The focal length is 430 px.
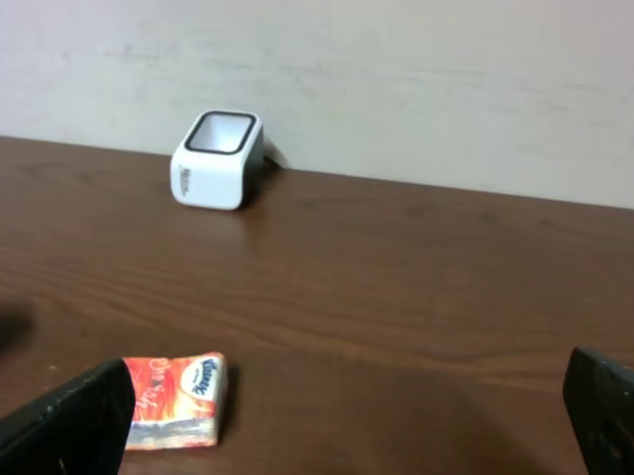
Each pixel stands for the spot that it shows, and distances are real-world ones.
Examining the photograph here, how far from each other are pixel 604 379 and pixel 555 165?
21.18 inches

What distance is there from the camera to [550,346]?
32.8cm

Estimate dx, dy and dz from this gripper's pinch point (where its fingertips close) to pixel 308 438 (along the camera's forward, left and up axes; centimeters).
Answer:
(16.8, 1.0, -8.9)

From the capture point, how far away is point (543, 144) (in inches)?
20.85

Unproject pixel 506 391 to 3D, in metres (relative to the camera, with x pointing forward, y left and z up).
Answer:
(0.292, -0.133, -0.108)

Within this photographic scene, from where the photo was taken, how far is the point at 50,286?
1.275 feet

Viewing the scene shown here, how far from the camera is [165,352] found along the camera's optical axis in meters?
0.324

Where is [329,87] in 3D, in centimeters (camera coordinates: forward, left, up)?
(55.9, -1.7, 19.6)

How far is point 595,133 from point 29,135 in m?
0.828

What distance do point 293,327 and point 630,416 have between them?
0.286 metres

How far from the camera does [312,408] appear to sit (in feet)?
0.926

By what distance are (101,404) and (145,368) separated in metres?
0.199

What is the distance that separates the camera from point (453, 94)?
20.71 inches

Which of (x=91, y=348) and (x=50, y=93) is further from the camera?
(x=50, y=93)

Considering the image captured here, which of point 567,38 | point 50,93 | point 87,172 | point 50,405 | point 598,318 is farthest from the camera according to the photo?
point 50,93

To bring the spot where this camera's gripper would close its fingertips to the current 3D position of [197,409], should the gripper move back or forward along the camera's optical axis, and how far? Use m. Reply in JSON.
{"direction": "forward", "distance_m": 0.151}

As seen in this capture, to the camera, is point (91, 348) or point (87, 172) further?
point (87, 172)

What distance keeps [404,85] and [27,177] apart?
509mm

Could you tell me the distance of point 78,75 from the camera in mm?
634

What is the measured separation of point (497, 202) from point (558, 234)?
3.51 inches

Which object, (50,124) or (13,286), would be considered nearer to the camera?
(13,286)

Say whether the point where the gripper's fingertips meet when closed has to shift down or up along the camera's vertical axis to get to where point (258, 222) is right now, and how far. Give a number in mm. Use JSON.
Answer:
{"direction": "up", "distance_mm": 52}

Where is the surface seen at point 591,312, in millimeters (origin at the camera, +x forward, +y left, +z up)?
(362, -242, -66)

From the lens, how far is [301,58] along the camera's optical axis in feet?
1.800

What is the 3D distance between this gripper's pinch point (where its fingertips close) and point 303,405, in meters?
0.204

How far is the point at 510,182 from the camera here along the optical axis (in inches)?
22.20

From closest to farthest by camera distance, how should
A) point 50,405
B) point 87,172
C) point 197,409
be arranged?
point 50,405
point 197,409
point 87,172
